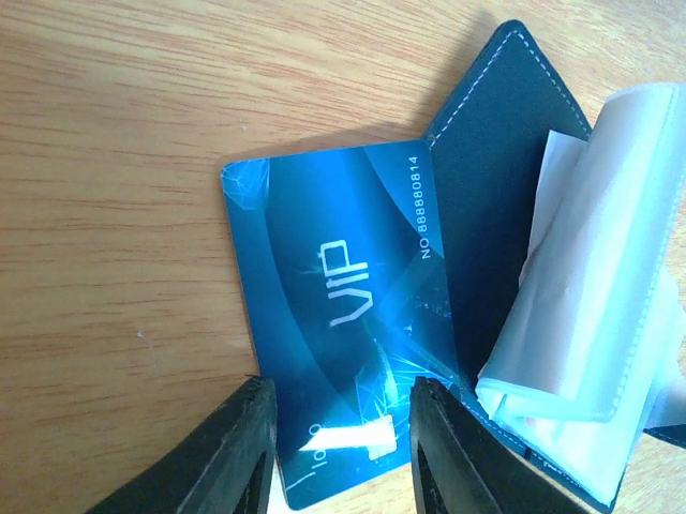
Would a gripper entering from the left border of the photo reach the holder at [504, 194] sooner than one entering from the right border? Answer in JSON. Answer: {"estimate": "no"}
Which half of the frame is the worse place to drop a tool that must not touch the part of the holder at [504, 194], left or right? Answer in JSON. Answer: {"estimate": "right"}
